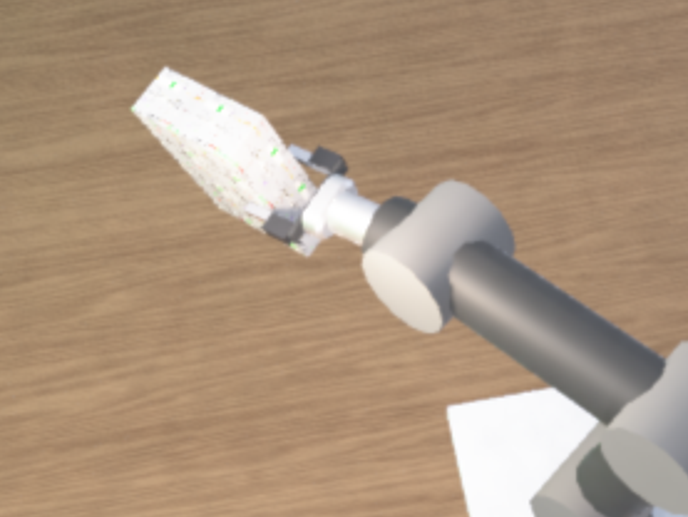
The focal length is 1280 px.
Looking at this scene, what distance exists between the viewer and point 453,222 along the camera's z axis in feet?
4.20

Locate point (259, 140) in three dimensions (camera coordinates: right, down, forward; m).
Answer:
(-0.088, -0.124, 1.369)

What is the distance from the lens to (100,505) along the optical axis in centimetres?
258.7

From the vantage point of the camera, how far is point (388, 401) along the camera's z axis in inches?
104.92

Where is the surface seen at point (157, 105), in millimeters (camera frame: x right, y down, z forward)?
(-201, -166, 1418)

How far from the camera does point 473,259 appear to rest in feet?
4.14

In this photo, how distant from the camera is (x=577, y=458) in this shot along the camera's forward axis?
4.441 feet

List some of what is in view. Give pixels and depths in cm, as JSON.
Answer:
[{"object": "box", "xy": [227, 150], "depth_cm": 135.1}]

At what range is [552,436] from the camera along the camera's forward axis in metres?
1.56

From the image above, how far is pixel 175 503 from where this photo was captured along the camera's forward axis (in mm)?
2575

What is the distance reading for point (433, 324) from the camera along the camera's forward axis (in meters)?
1.30
